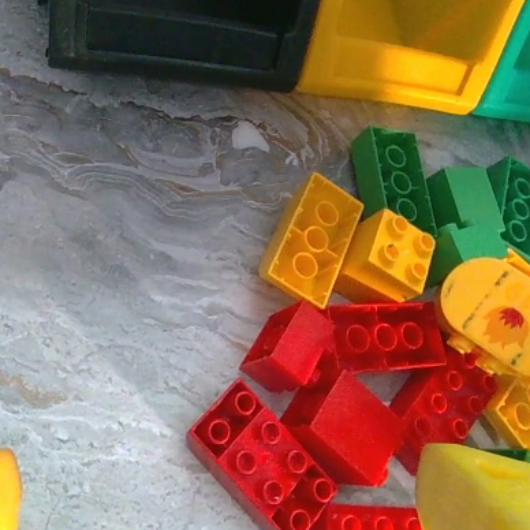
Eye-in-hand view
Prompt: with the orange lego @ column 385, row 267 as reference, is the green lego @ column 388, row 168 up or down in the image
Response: up

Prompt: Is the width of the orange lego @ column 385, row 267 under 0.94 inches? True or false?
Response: false

